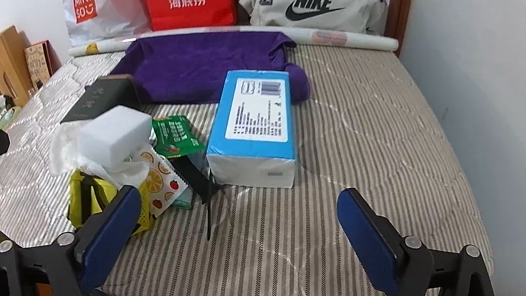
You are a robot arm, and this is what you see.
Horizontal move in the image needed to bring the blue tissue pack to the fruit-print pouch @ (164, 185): left.
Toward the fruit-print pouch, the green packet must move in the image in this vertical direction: down.
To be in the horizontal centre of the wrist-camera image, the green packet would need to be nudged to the right.
